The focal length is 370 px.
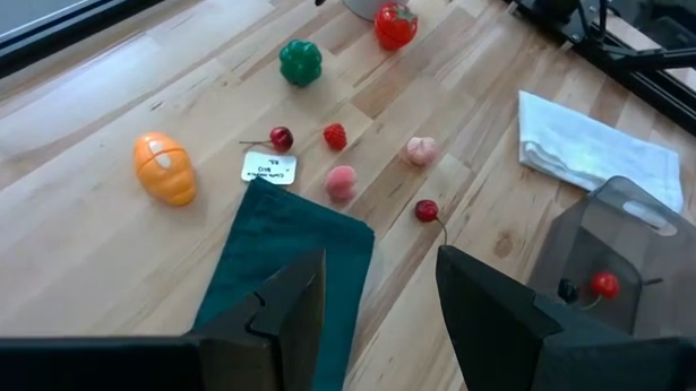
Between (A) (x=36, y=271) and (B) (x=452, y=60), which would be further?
(B) (x=452, y=60)

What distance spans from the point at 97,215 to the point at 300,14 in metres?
0.335

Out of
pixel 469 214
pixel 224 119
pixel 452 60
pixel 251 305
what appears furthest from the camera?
pixel 452 60

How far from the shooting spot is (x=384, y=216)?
14.65 inches

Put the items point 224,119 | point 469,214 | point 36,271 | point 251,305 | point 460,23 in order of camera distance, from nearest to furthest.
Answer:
point 251,305
point 36,271
point 224,119
point 469,214
point 460,23

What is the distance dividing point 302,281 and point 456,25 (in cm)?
57.3

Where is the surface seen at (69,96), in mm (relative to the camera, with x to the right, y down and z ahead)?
(-260, -93, 345)

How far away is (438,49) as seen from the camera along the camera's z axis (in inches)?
20.27

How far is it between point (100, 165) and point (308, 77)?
8.57 inches

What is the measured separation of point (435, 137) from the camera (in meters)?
0.438

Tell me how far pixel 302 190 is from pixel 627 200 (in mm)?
342

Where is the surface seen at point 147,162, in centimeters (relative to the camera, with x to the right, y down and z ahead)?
(-16.5, -2.8, 30.5)

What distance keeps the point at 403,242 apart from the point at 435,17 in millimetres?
368

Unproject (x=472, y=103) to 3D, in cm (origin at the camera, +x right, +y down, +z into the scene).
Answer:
(16.5, -12.2, 48.2)

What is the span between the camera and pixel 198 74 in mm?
393

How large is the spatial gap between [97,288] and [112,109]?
0.172 metres

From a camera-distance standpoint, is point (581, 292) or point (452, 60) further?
point (452, 60)

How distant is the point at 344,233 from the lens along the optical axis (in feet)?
1.112

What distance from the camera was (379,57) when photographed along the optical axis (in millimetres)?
476

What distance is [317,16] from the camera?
0.480 meters

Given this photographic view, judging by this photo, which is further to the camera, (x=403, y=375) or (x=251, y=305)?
(x=403, y=375)

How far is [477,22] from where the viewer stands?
568mm

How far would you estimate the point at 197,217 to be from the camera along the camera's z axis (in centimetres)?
32.4
